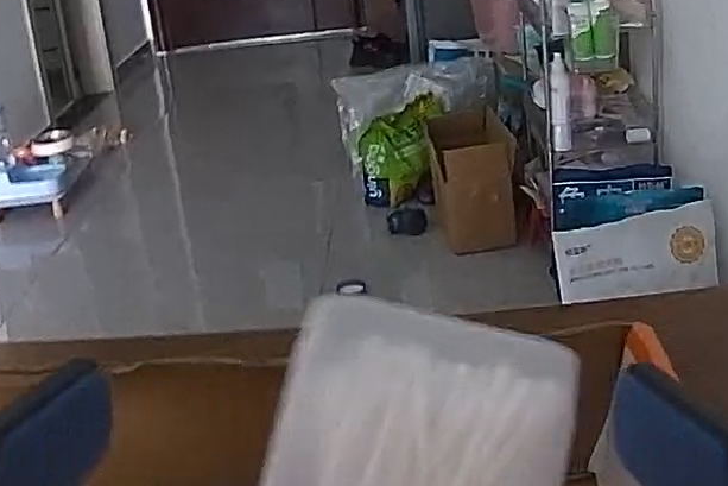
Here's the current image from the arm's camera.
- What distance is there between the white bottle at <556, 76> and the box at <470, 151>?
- Estimated: 0.33 m.
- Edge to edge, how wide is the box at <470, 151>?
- Just about 0.19 m.
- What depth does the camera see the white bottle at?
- The depth is 1.85 m.
